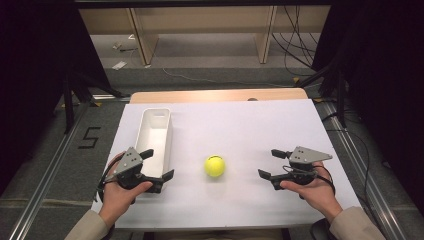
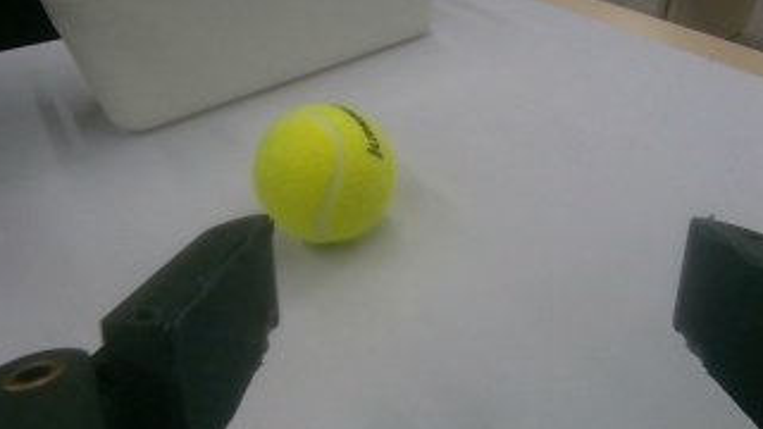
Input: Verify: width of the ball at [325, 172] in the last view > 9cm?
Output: Nope.
